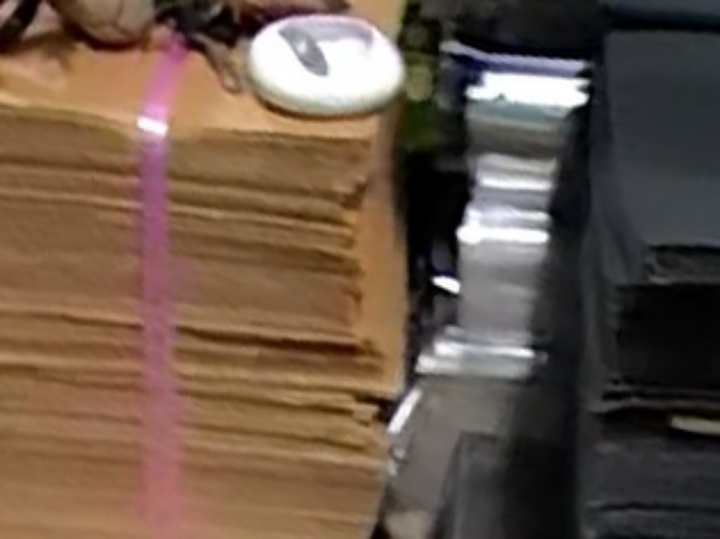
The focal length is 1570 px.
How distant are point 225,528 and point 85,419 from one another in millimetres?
84

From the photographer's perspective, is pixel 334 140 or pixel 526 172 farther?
pixel 526 172

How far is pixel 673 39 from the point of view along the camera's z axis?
614mm

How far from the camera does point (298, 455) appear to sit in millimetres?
679

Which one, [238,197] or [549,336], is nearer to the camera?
[238,197]

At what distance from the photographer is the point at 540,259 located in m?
0.712

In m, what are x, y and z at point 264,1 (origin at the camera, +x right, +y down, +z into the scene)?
(-0.041, -0.115, 0.671)

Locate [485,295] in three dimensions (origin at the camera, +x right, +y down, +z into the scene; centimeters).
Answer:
(5.8, 1.2, 72.3)

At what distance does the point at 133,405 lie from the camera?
0.664 metres

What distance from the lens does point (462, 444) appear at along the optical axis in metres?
0.714

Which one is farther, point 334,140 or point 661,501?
point 334,140

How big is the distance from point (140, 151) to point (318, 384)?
132 mm

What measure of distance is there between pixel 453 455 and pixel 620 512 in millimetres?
242

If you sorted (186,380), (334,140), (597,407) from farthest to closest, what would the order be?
1. (186,380)
2. (334,140)
3. (597,407)

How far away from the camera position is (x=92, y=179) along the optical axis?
61.4cm

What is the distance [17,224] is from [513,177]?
8.65 inches

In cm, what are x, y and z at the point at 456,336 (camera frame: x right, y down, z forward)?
(4.3, 3.1, 71.1)

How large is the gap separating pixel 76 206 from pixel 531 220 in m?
0.211

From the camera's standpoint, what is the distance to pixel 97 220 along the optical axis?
2.042 feet

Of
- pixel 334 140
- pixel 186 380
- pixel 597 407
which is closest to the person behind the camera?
pixel 597 407

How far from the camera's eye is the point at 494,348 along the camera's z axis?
718mm

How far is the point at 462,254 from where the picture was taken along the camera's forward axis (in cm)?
71.7
